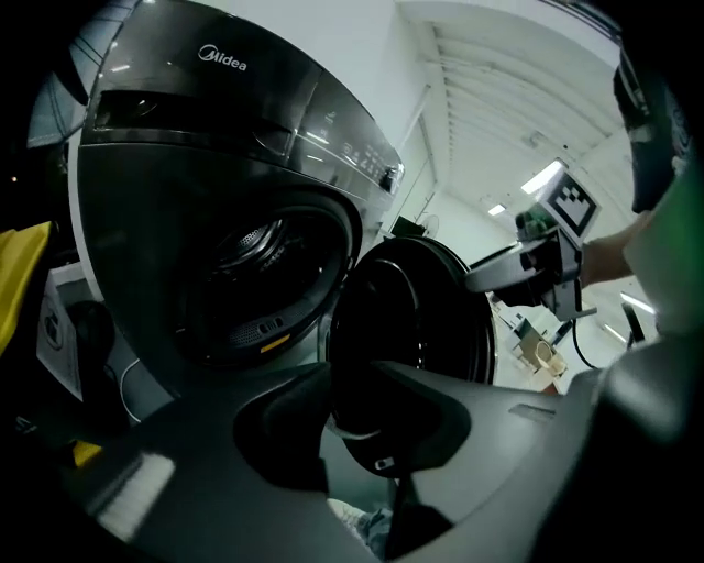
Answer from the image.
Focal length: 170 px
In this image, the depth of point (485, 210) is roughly 386 cm.
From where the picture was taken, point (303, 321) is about 49 cm away.
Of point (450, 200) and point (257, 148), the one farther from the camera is point (450, 200).
